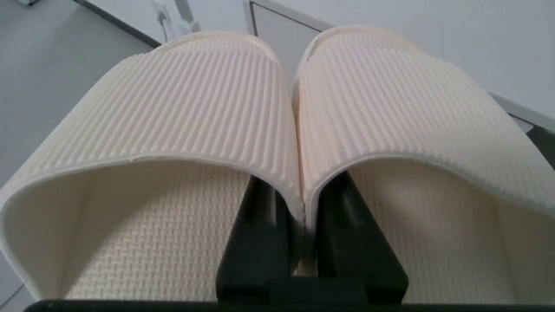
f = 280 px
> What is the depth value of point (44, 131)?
approx. 46.8 in
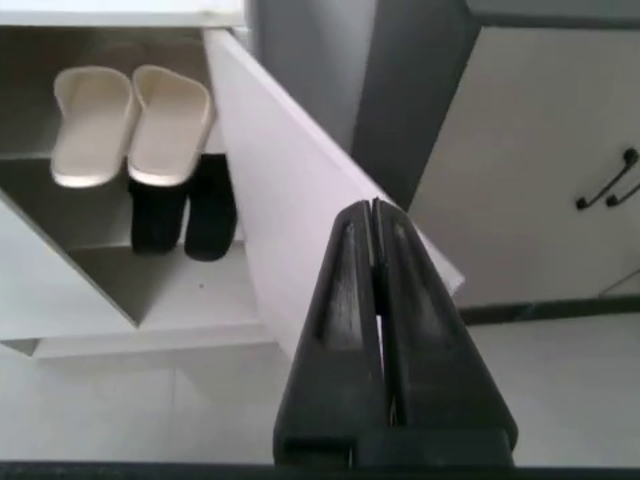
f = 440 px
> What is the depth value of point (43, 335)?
approx. 35.8 in
